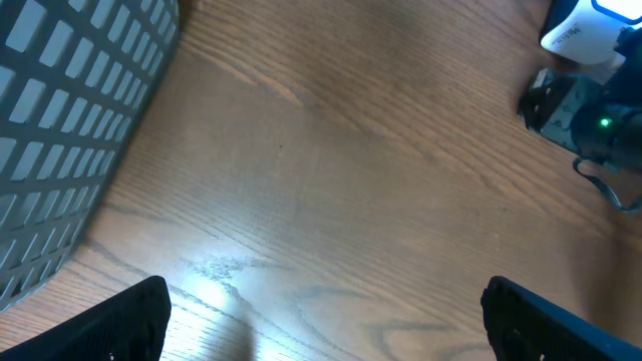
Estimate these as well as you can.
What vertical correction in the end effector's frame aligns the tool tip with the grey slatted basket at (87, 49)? 0.057 metres up.
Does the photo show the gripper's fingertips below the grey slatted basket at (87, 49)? Yes.
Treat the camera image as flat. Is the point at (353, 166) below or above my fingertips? Above.
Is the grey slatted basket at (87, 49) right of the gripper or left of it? Left.
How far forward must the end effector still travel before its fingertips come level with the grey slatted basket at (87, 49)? 0.160 metres.
